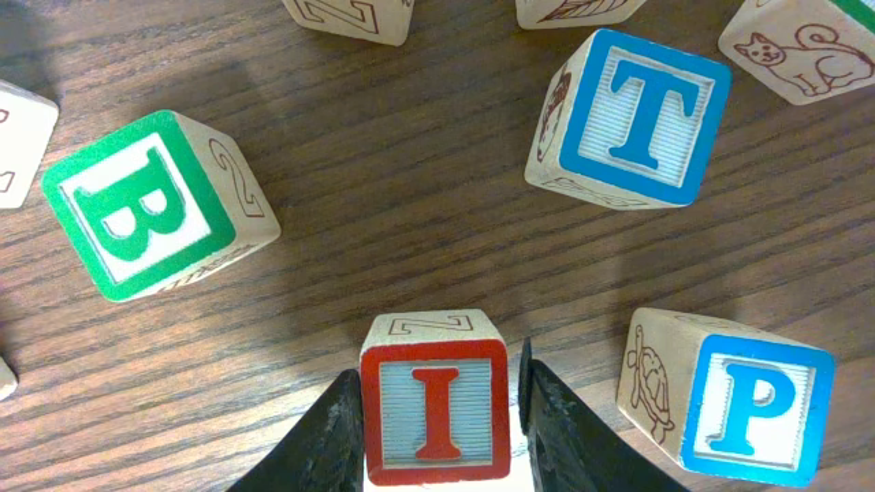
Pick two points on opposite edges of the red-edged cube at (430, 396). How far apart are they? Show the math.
True span ≈ 2.8 cm
Edges: (364, 401), (507, 392)
Span in pixels = √((507 − 364)² + (401 − 392)²) = 143 px
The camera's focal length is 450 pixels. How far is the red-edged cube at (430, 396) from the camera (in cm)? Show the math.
Distance from the camera = focal length × true span ÷ span in pixels = 450 × 2.8 ÷ 143 = 8.8 cm
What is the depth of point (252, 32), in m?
0.115
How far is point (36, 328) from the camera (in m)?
0.117
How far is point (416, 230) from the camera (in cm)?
11.8
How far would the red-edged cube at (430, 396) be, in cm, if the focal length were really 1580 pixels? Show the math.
Distance from the camera = focal length × true span ÷ span in pixels = 1580 × 2.8 ÷ 143 = 30.9 cm
